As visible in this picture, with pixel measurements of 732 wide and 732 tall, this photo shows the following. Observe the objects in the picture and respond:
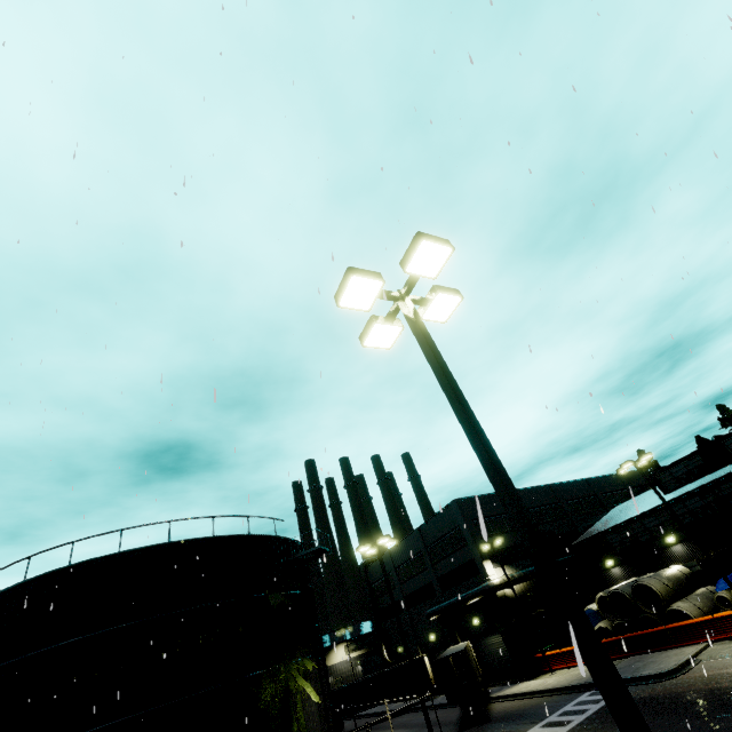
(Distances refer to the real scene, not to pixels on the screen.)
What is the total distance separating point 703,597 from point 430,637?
88.1ft

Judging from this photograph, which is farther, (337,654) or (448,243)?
(337,654)

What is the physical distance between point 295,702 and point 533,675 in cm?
2311

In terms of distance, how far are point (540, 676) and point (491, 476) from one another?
121 ft

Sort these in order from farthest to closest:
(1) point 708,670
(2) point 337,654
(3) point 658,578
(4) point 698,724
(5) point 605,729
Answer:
(2) point 337,654 > (3) point 658,578 > (1) point 708,670 > (5) point 605,729 > (4) point 698,724

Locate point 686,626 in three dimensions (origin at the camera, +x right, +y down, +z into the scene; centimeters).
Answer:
(1946, 1579, 2220)

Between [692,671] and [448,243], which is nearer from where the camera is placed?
[448,243]

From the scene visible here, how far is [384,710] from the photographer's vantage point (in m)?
40.6

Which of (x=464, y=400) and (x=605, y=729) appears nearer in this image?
(x=464, y=400)

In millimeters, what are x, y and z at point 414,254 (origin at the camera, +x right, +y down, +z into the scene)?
(784, -1800, 5906)

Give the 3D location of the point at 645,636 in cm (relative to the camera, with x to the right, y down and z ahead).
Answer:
(1834, 1774, 2400)

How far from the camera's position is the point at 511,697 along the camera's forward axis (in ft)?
87.7

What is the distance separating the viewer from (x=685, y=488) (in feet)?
101

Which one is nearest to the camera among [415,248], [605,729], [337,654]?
[415,248]

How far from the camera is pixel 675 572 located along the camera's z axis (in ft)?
89.3

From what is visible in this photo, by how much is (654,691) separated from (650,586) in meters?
9.17

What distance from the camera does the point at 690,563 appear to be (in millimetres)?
29266

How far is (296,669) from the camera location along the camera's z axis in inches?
720

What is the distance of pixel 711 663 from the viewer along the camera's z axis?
1875 centimetres

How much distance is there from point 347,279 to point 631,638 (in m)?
32.8

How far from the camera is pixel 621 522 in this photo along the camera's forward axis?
33531 millimetres

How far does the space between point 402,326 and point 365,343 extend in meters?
0.79

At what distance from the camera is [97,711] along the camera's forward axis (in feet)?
45.5
